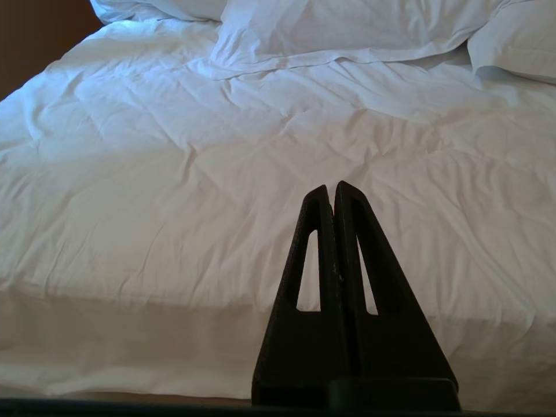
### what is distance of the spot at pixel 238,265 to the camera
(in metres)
~0.514 metres.

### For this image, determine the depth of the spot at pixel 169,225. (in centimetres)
~56.9 centimetres.

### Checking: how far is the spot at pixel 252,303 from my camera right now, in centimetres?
~49.7 centimetres.

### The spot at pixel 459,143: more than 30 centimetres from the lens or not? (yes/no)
Yes.

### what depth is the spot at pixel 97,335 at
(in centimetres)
~59.8 centimetres.

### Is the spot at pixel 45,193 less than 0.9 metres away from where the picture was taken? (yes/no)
Yes.

